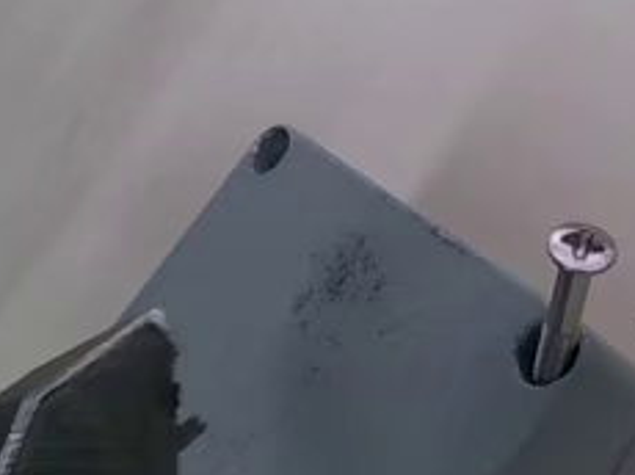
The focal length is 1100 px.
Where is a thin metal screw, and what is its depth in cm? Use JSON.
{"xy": [581, 247], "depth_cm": 11.3}
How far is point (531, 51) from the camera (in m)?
0.201
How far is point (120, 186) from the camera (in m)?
0.270
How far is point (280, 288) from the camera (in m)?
0.151
